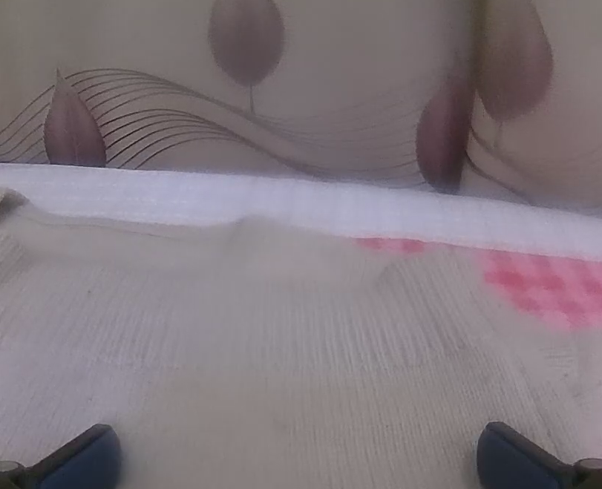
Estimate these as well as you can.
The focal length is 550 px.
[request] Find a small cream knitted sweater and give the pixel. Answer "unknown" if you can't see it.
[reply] (232, 371)
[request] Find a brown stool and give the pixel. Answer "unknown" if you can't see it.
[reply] unknown
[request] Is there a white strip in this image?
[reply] Yes
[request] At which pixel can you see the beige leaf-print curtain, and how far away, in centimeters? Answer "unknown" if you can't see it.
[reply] (247, 30), 36.0 centimetres
